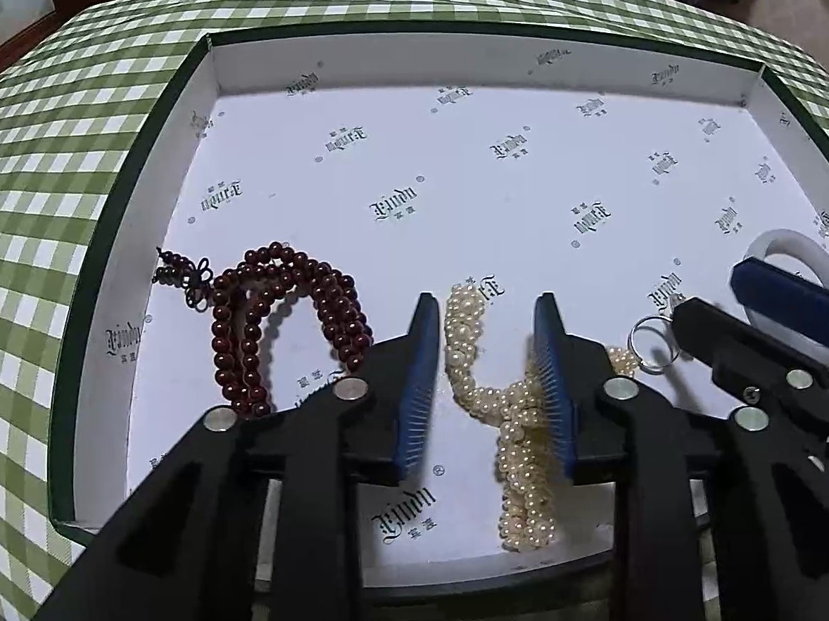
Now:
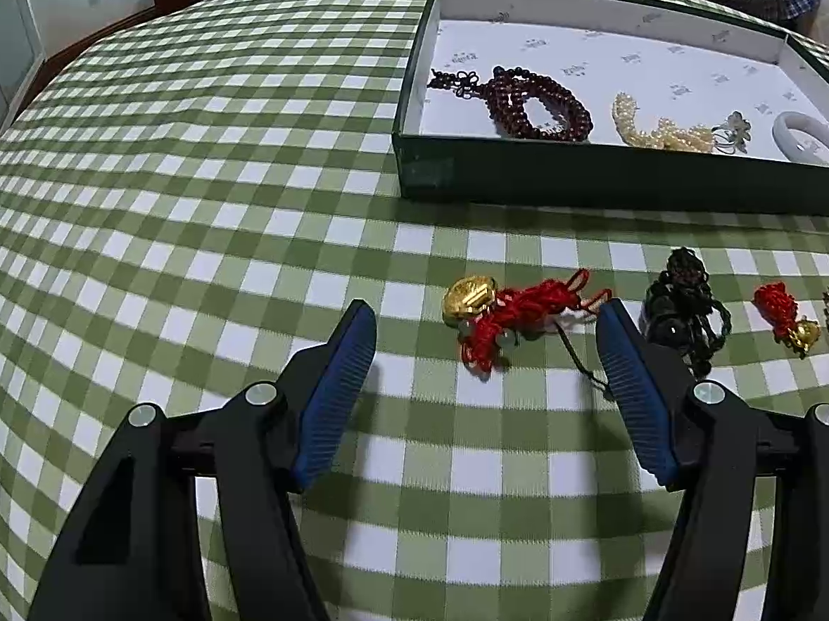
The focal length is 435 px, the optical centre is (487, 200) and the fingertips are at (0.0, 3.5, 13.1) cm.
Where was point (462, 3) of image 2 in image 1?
[244, 68]
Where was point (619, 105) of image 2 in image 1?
[456, 309]
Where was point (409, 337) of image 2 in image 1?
out of view
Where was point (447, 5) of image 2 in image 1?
[224, 74]
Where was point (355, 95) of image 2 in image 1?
[40, 284]
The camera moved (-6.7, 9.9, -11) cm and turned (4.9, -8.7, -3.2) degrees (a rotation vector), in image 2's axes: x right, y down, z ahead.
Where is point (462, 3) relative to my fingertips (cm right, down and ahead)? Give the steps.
In image 1: (244, 68)
Lens distortion: too large to triangulate
Estimated depth ≈ 31.2 cm
Right of the camera ≈ -2.0 cm
Down from the camera ≈ -15.3 cm
Offset = (right, down, depth) - fingertips = (-2.0, -15.3, 31.2) - (0.0, 3.5, 13.1) = (-2.0, -18.8, 18.1) cm
Between the fingers? no
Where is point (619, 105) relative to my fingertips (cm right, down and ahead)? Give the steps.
In image 1: (456, 309)
Lens distortion: small
Corrected for the turn = (456, 309) rotated by (-4.9, 8.7, 3.2) degrees = (515, 349)
Parallax in y = 349 - 105 = 244 px
Pixels from centre = 349 - 200 = 149 px
Depth = (focal length * move down - pixels from centre * move ahead) / parallax = (435 * 9.9 - 149 * (-11)) / 244 = (4306.5 - (-1639)) / 244 = 5945.5 / 244 = 24.4 cm
Right of the camera ≈ 7.8 cm
Down from the camera ≈ -5.6 cm
Offset = (right, down, depth) - fingertips = (7.8, -5.6, 24.4) - (0.0, 3.5, 13.1) = (7.8, -9.1, 11.3) cm
Between the fingers? no
